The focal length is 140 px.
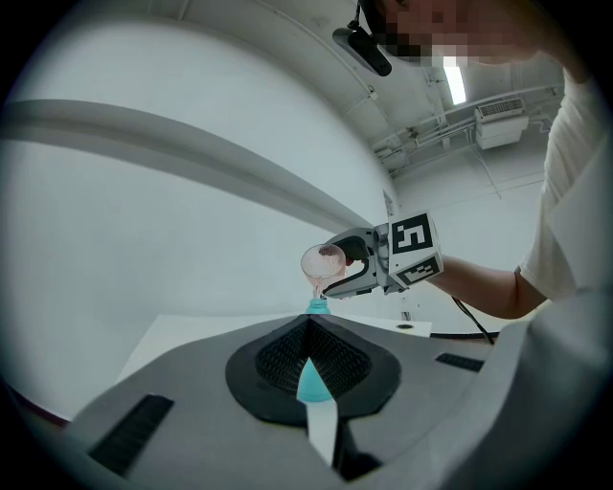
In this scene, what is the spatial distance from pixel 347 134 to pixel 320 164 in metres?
0.99

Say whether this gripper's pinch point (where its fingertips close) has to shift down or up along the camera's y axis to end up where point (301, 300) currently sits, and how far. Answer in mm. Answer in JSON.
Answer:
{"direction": "down", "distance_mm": 292}

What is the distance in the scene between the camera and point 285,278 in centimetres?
80.3

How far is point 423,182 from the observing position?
2165 mm

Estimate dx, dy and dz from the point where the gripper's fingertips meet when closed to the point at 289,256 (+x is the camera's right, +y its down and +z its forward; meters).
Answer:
(-0.106, 0.021, 0.735)

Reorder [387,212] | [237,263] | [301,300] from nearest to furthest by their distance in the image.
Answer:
[237,263] < [301,300] < [387,212]

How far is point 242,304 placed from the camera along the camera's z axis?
24.28 inches

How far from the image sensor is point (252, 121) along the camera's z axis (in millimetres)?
621

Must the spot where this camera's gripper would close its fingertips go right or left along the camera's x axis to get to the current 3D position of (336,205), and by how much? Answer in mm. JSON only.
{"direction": "right", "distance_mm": 220}

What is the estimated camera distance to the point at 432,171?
2043 mm

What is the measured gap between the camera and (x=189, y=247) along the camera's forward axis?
51.1cm

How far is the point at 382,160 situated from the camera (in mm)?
2258

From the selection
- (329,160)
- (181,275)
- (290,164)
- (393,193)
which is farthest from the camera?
(393,193)

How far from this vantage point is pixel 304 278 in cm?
89.0

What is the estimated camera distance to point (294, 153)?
0.79 meters

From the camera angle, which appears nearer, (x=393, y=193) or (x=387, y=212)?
(x=387, y=212)

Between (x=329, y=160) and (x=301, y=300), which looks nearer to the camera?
(x=301, y=300)

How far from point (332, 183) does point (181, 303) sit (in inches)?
44.38

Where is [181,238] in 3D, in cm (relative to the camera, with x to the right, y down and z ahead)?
(-52.1, -2.3, 49.3)

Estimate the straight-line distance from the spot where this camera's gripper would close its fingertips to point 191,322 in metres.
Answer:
0.51

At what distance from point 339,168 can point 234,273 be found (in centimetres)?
110.6

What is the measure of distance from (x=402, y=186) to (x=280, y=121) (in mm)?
2749

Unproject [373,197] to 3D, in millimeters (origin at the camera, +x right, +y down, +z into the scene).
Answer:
(765, -538, 1531)

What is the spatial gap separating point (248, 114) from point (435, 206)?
2.92 metres

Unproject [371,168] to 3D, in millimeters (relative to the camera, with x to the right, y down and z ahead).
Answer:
(873, -1020, 1725)

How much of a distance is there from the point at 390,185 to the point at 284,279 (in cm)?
259.2
